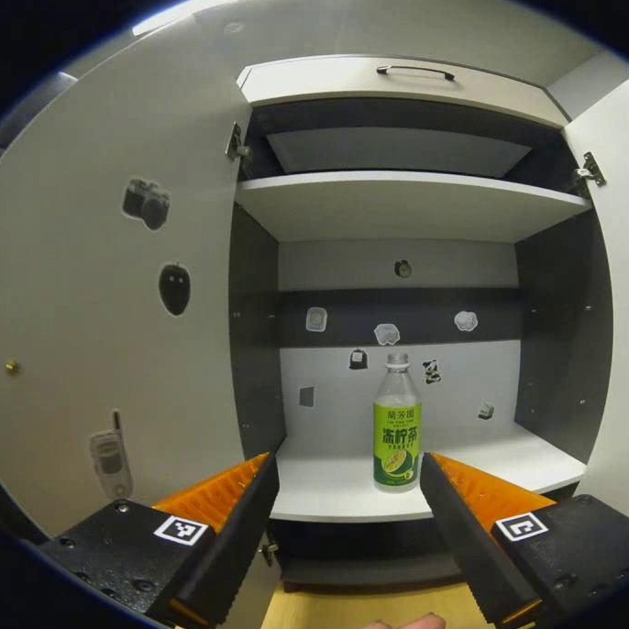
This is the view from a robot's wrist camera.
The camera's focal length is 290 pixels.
<question>Set the gripper width for the bottle @ <395, 402>: how wide is it? A rough figure will do. Don't use digits.</question>
<answer>Fifty-three millimetres</answer>
<question>Estimate the distance between the camera and the bottle @ <395, 402>. A rough figure will do. Don't use digits.</question>
<answer>Three hundred nineteen millimetres</answer>
